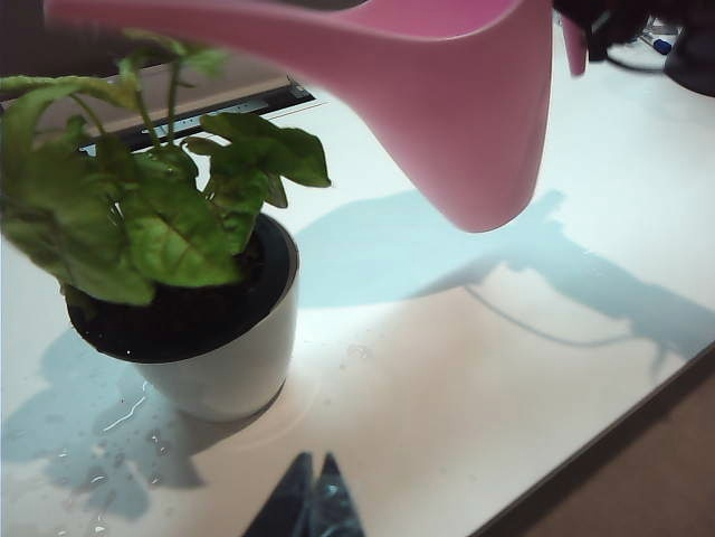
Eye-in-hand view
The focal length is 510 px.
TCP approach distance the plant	149 millimetres
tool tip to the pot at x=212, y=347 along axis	160 millimetres
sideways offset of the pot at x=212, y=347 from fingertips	left by 78 millimetres
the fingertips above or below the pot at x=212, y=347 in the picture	below
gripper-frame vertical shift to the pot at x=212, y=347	down by 94 millimetres
